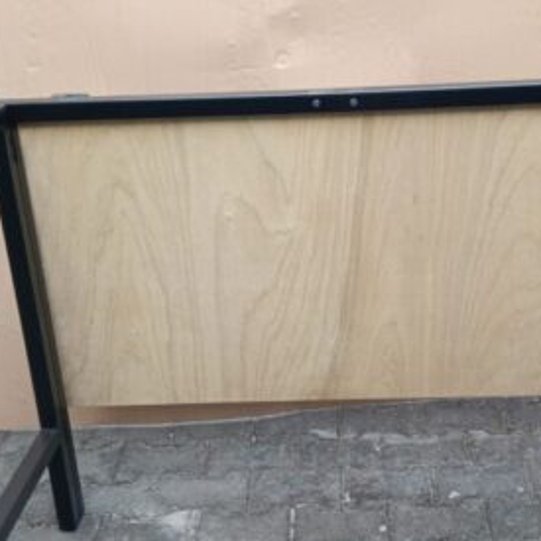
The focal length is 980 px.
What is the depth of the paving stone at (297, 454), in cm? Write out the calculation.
Opposite edges: (253, 459), (341, 453)
Real span: about 20.2 cm
Span in pixels = sqrt((341 - 253)^2 + (459 - 453)^2) = 88 px
Depth = focal length * real span / span in pixels = 980 * 20.2 / 88 = 225.0 cm
